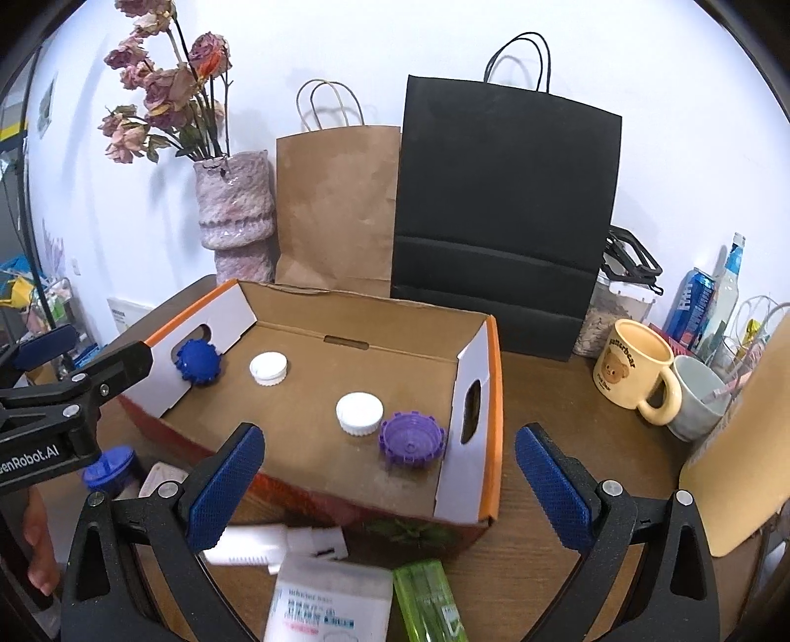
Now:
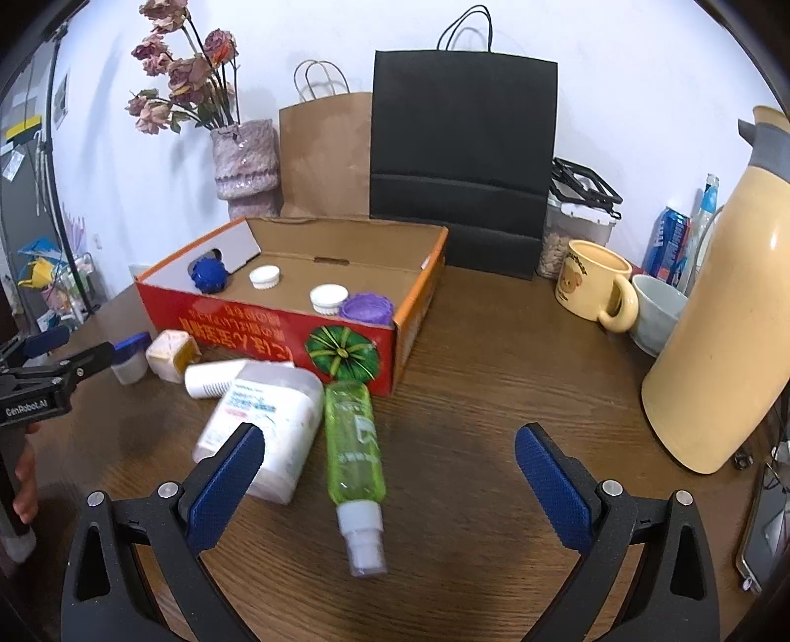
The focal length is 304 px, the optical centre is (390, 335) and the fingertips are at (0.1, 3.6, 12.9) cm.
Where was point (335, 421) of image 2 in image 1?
[416, 615]
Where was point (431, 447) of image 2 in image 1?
[503, 601]
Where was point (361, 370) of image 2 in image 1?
[433, 542]
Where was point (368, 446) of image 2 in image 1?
[458, 636]
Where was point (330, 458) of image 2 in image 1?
out of view
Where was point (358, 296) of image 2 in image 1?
[398, 416]
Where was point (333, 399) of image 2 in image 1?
[408, 588]
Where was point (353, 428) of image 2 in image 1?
[442, 622]
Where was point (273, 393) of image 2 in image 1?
[346, 602]
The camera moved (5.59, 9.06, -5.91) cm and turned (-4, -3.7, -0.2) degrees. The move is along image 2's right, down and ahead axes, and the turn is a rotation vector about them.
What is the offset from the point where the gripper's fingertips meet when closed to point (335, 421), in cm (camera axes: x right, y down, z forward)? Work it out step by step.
Same point in image 1: (416, 615)
Lens distortion: too large to triangulate
Estimated depth ≈ 18.1 cm
Right of the camera ≈ -3.4 cm
Down from the camera ≈ 5.3 cm
Offset = (right, down, depth) - fingertips = (-3.4, 5.3, 18.1) - (0.1, 3.6, 12.9) = (-3.5, 1.7, 5.2) cm
Between the fingers? no
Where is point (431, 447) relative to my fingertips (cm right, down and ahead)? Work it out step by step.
Same point in image 1: (503, 601)
Lens distortion: too large to triangulate
Estimated depth ≈ 19.7 cm
Right of the camera ≈ 2.8 cm
Down from the camera ≈ 7.7 cm
Offset = (right, down, depth) - fingertips = (2.8, 7.7, 19.7) - (0.1, 3.6, 12.9) = (2.7, 4.1, 6.8) cm
Between the fingers? no
